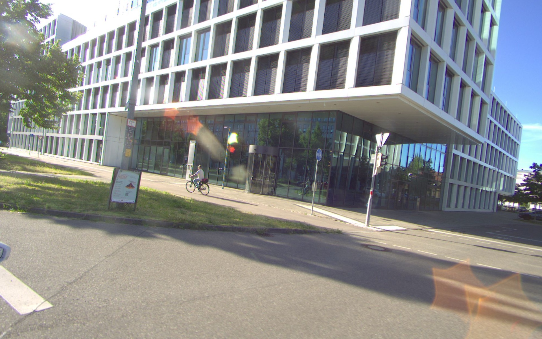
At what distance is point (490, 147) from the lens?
4320 centimetres

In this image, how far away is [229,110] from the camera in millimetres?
23272

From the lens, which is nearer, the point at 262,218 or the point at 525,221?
the point at 262,218

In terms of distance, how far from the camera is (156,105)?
28.4 metres

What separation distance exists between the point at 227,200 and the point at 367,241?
9104 millimetres

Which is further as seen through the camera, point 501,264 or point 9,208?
point 501,264

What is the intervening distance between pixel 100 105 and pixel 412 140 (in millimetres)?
37933

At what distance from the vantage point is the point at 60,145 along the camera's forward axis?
4492cm

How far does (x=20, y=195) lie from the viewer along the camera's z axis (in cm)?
772

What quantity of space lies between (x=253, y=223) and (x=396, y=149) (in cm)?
7315

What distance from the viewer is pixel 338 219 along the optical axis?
13346 millimetres

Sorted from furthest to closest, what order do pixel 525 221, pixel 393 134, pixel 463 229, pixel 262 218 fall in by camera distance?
1. pixel 525 221
2. pixel 393 134
3. pixel 463 229
4. pixel 262 218

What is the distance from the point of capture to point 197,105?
24452 mm

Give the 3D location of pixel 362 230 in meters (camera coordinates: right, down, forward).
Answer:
(3.64, 2.08, 11.18)

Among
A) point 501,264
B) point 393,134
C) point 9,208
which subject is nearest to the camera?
point 9,208

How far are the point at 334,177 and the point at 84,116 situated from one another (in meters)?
38.7

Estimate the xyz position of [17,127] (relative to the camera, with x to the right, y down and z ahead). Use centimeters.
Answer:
(-5730, -1074, 6273)

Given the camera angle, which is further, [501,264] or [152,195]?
[152,195]

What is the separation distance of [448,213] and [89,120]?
4666 centimetres

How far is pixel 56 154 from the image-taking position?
152 ft

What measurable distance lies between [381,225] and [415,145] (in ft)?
54.7

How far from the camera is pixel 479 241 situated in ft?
41.1

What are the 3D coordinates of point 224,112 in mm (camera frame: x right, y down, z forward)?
(-4197, -5478, 24404)
